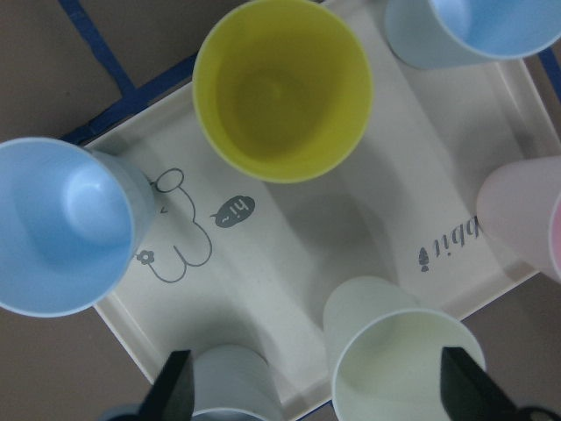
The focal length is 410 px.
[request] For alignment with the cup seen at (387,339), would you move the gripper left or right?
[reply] right
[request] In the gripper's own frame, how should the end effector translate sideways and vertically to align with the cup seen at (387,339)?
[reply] 56 millimeters right, 40 millimeters down
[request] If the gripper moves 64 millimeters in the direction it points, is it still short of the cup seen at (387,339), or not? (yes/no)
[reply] yes
